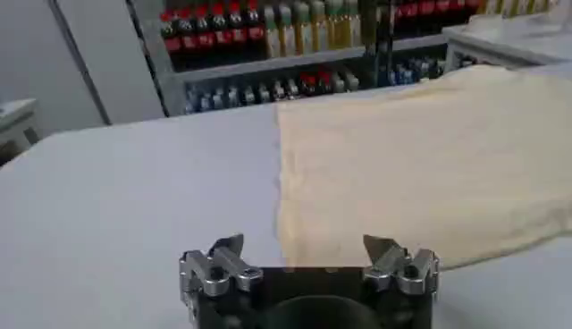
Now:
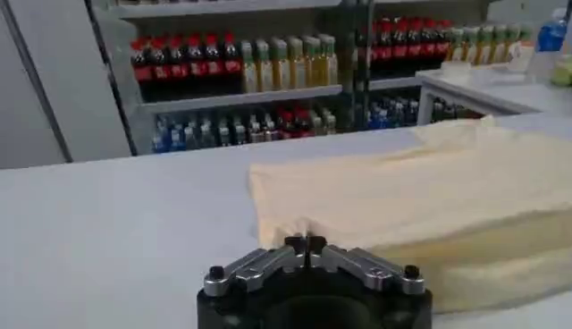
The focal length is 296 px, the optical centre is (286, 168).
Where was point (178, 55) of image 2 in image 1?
[204, 25]
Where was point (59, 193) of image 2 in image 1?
[115, 147]
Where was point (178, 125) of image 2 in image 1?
[207, 93]
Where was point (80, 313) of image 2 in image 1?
[146, 225]
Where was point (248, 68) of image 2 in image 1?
[271, 33]
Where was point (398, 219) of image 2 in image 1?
[400, 159]
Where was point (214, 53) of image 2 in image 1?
[238, 20]
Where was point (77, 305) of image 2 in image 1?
[143, 221]
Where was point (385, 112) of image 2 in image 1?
[410, 73]
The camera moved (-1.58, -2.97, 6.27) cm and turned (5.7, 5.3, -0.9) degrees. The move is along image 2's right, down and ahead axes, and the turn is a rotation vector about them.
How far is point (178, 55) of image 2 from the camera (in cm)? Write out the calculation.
Match in image 1: (204, 25)
Lens distortion: small
With the camera's turn undone = (204, 25) rotated by (-5.7, -5.3, 0.9) degrees = (180, 55)
Parallax in x = 180 - 178 = 2 px, too small to triangulate
Estimated depth ≈ 117.8 cm
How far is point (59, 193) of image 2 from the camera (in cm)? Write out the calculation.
Match in image 1: (115, 147)
Lens distortion: small
With the camera's turn undone = (115, 147) rotated by (-5.7, -5.3, 0.9) degrees = (77, 173)
Parallax in y = 173 - 193 = -20 px
Pixels from centre = 173 - 168 = 5 px
Depth = (focal length · move down - pixels from centre · move ahead) / parallax = (296 · (-2.97) - 5 · 6.27) / (-20) = (-879.12 - 31.35) / (-20) = -910.47 / (-20) = 45.5 cm
